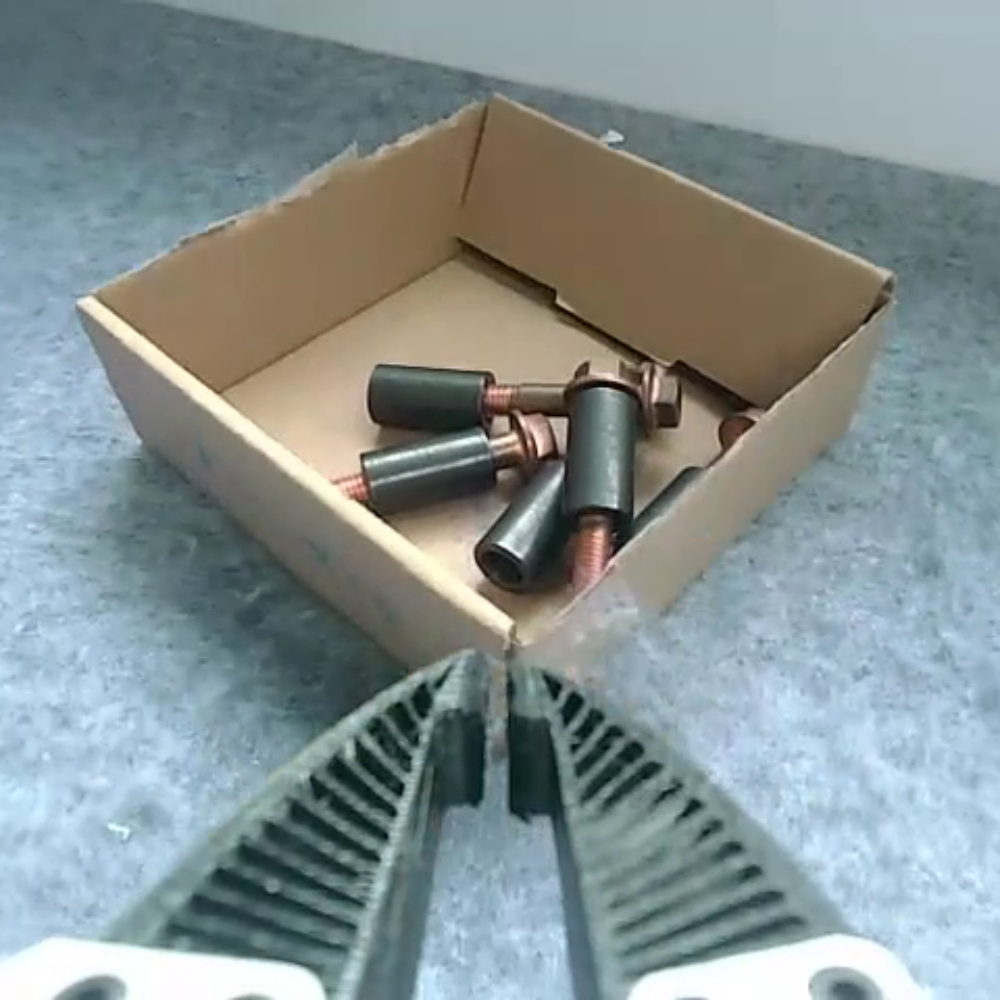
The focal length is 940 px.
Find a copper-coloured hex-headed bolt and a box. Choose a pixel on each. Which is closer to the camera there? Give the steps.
Copper-coloured hex-headed bolt: at (446, 467), depth ~ 24.8 cm
Box: at (515, 248), depth ~ 31.9 cm
Comparison: 24.8 < 31.9
Closer: copper-coloured hex-headed bolt
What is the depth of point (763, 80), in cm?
38.9
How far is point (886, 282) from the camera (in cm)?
24.8
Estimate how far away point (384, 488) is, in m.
0.244
